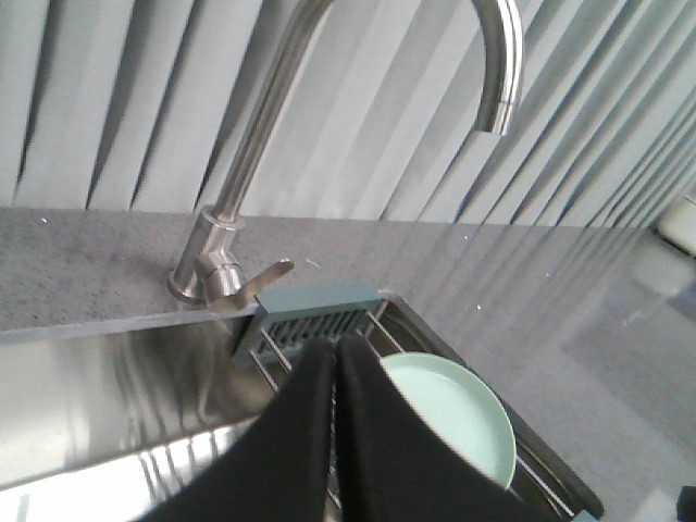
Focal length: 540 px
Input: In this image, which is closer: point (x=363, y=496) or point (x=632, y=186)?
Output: point (x=363, y=496)
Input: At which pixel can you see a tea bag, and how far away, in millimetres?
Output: not in the image
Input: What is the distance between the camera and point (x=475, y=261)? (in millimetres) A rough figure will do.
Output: 971
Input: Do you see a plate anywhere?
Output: yes
